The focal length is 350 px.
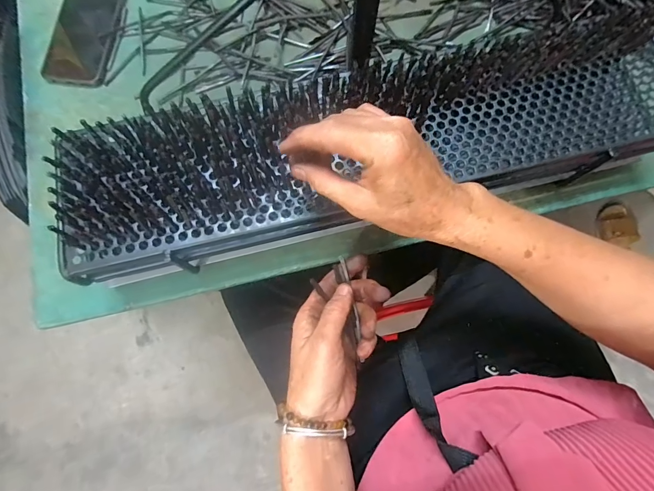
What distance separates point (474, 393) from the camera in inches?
13.87

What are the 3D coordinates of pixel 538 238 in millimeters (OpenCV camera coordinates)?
(144, -5, 237)

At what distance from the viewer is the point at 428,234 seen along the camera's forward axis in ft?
0.80

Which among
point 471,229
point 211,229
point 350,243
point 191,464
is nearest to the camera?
point 471,229

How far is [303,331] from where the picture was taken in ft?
0.96

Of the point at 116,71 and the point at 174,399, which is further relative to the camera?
the point at 174,399

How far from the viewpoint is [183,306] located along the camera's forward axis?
0.99 meters

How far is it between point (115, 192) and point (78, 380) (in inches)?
35.11

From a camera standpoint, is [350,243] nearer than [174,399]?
Yes

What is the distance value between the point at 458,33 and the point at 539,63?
0.15 meters

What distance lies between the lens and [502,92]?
1.122 ft

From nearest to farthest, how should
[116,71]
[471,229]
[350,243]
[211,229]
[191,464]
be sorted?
[471,229] → [211,229] → [350,243] → [116,71] → [191,464]

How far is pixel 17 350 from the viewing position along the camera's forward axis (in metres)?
0.97

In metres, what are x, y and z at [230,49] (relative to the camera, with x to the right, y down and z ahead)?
(-0.125, -0.255, 0.450)

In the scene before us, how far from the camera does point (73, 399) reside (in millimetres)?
921

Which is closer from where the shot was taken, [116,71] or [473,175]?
[473,175]

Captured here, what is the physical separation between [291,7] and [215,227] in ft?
1.11

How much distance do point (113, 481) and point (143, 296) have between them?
0.82 m

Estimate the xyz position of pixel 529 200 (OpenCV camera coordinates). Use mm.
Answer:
(237, -53, 407)

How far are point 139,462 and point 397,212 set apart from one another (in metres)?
1.05

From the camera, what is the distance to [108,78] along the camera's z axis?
17.61 inches

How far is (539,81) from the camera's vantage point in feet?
1.12

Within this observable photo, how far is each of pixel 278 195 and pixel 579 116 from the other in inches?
11.81
